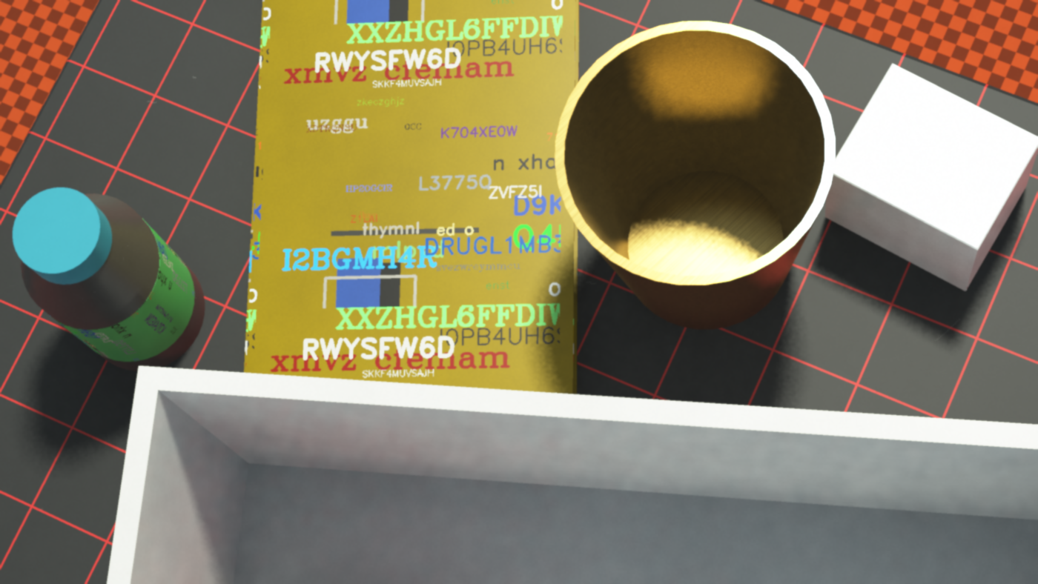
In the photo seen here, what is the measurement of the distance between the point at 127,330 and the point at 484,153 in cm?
14.6

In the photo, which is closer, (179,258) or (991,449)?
(991,449)

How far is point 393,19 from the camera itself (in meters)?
0.801

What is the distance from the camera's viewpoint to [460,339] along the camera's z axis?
0.763 m

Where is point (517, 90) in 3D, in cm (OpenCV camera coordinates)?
(0.0, -7.5, 78.7)

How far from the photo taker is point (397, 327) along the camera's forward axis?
2.516 feet

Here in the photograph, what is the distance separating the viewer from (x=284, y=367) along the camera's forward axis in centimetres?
76.8

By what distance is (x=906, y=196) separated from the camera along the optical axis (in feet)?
2.360

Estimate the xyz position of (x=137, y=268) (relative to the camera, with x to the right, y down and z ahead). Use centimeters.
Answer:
(-13.0, -0.8, 72.1)

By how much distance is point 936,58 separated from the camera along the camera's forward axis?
1655 mm

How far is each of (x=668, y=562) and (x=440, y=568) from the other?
81 mm

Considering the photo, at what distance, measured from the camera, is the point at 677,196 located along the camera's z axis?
2.557 ft

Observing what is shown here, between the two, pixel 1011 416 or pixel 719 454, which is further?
pixel 1011 416

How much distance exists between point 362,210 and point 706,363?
0.138 metres

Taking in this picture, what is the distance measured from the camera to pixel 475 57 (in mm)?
793

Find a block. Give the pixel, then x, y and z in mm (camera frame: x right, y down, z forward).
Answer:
(930, 176), at (140, -39, 720)

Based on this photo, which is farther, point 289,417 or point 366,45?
point 366,45

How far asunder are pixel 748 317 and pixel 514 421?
5.60 inches

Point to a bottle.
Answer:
(107, 277)
